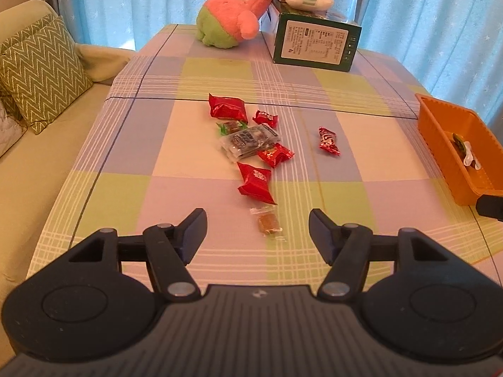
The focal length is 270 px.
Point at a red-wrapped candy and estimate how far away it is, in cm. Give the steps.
Pixel: (231, 108)
Edge pixels: (209, 105), (245, 111)
Apparent size = sqrt((245 - 209)**2 + (111 - 105)**2) = 36 px
Actual size ~ 5.8 cm
Depth = focal length * actual size / apparent size = 270 * 5.8 / 36 = 43.5 cm
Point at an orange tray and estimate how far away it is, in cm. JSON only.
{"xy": [461, 180], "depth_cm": 33.3}
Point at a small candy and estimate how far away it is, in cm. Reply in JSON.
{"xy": [276, 154], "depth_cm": 35.7}
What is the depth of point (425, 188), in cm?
37.3
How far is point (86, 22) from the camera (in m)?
1.023
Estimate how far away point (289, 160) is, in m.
0.379
